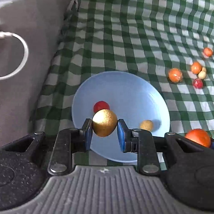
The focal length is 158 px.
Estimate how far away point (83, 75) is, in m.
0.359
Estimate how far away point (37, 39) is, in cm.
26.1
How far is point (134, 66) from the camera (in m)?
0.411
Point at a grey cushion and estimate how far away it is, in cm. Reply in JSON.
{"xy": [15, 14], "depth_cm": 21.7}
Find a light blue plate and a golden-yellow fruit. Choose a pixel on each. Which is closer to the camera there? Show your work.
Light blue plate: pixel (131, 96), depth ≈ 34.3 cm
Golden-yellow fruit: pixel (104, 122), depth ≈ 12.8 cm
Compare the depths: 12.8 < 34.3
Closer: golden-yellow fruit
